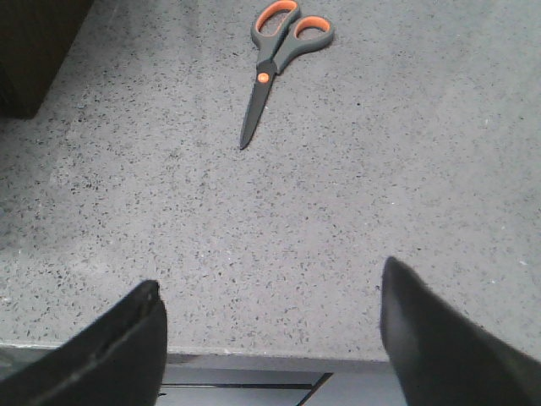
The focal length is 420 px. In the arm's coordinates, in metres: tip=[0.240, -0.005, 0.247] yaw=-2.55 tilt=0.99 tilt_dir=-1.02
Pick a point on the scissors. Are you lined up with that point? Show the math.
Scissors: pixel (281, 46)
Going straight down, the gripper lands at: (263, 403)
Error right in the image ≈ 0.017 m
Error up in the image ≈ 0.301 m
Image right, in the arm's axes = (cos(yaw), sin(yaw)) = (cos(-2.55), sin(-2.55)) = (-0.830, -0.558)
Image up, in the arm's axes = (-sin(yaw), cos(yaw)) = (0.558, -0.830)
Move = error right · image right + error up · image up = 0.017 · (-0.830, -0.558) + 0.301 · (0.558, -0.830) = (0.154, -0.259) m
Goal = tip + move = (0.240, -0.005) + (0.154, -0.259) = (0.394, -0.264) m
Distance to move = √(0.154² + (-0.259)²) = 0.301 m
Lined up (within 0.02 m)? 0.301 ≥ 0.02, so no
